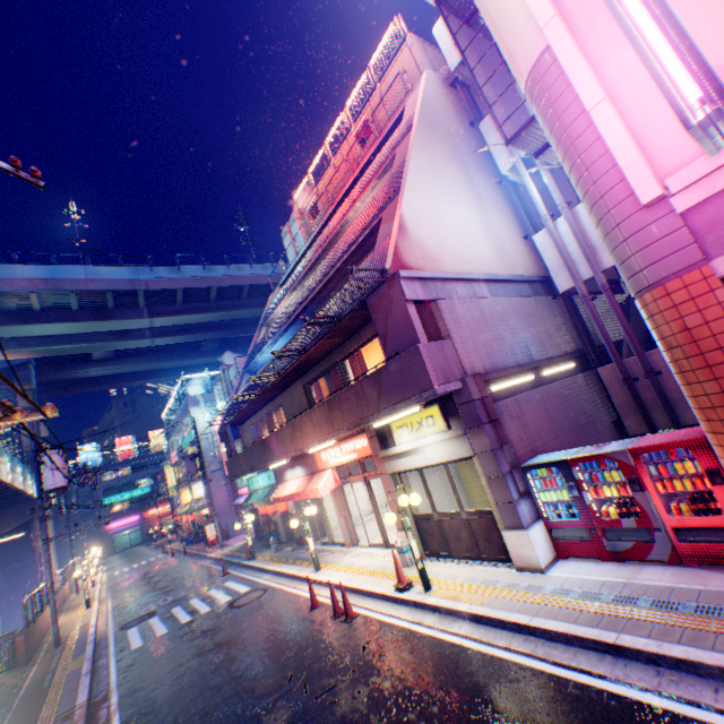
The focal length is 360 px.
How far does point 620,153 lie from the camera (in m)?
5.41

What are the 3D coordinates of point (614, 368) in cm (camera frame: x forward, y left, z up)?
(1041, -727, -18)

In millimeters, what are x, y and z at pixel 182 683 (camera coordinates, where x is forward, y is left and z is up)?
(8492, 4206, -7550)

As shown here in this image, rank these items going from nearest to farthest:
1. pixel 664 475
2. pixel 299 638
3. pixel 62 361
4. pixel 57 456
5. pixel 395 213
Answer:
pixel 664 475 → pixel 299 638 → pixel 395 213 → pixel 57 456 → pixel 62 361

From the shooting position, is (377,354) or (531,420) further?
(377,354)

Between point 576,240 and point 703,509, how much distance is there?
24.3 feet

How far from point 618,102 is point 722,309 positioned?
3.50 m

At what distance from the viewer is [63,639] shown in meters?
15.4

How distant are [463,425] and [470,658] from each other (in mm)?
4522

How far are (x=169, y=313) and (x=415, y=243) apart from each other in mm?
37053

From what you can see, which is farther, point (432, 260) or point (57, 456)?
point (57, 456)

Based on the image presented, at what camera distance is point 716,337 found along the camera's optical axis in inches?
199

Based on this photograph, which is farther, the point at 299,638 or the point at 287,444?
the point at 287,444

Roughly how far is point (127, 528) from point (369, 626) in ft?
250

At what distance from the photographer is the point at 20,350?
118 feet

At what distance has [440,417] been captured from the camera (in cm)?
929

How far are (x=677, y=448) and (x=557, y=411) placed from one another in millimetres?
4310

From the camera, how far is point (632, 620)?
534 cm

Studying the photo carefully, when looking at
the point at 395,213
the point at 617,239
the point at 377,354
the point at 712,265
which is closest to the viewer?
the point at 712,265

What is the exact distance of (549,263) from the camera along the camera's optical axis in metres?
11.5

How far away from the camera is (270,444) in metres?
16.0

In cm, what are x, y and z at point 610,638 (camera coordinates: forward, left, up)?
(514, -352, -392)

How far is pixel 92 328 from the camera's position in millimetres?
36312
